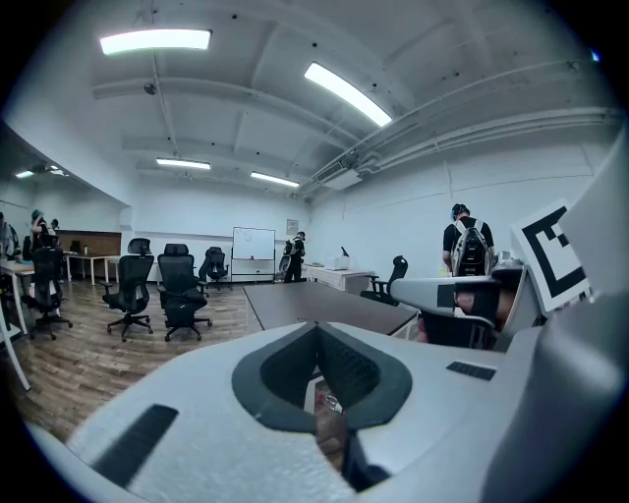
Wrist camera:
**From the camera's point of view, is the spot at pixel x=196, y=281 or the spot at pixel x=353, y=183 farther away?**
The spot at pixel x=353, y=183.

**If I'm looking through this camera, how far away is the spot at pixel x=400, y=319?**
Approx. 0.70 meters.

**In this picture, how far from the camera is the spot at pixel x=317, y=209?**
Approx. 5.02 meters.

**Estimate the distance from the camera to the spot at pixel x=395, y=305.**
Approx. 1.96 meters.

